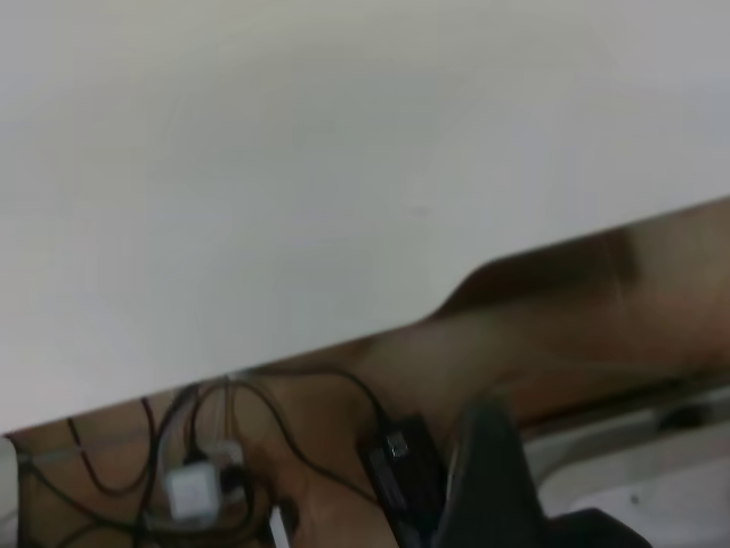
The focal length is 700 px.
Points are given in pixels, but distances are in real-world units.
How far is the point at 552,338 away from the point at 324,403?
47.7 centimetres

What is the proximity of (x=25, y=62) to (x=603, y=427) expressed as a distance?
2.625 feet

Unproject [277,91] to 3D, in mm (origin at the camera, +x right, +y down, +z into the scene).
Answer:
(-61, -123, 453)

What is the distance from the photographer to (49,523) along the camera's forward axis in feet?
4.767

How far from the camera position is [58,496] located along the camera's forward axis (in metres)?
1.453

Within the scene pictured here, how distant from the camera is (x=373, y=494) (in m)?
1.405

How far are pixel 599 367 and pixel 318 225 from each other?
107.3cm

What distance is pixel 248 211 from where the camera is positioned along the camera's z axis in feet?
1.474

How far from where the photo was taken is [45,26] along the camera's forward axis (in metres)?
0.459

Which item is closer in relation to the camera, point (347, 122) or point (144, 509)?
point (347, 122)

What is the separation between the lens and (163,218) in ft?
1.478

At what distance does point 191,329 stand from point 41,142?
0.510 feet

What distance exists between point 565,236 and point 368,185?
0.421ft

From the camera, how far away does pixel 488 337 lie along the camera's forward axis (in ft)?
4.616

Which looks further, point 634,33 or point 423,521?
point 423,521

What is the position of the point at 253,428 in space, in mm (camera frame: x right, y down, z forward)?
(-242, 298, 1425)

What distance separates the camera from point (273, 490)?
4.647ft

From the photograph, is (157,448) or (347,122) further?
(157,448)

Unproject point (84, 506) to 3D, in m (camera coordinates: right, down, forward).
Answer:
(-0.591, 0.461, 1.450)

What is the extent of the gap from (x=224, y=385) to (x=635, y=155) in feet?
3.716

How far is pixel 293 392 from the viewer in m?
1.428
